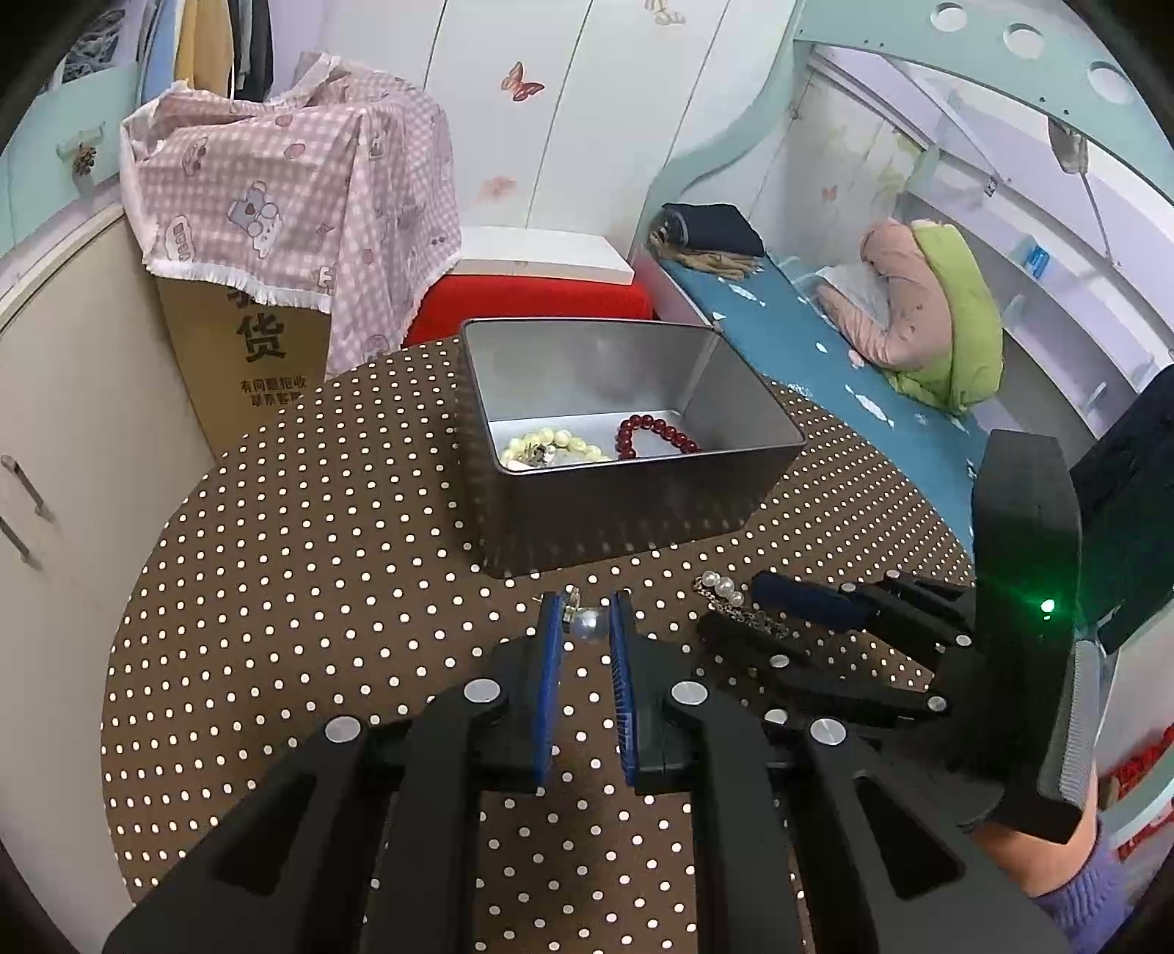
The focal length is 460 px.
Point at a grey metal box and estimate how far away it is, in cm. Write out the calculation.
Position in the image: (577, 376)
Opposite edges: (610, 320), (648, 548)
Size in the image = √((648 - 610)² + (548 - 320)²) = 231 px
Physical size ≈ 11.5 cm
Depth = focal length × physical size / size in the image = 460 × 11.5 / 231 = 22.9 cm
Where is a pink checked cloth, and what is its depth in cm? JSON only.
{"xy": [315, 197], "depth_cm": 45.5}
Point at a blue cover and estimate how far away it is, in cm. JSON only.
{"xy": [776, 329], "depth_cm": 114.6}
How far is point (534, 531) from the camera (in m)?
0.170
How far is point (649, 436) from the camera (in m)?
0.269
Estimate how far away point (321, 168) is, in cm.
42.8
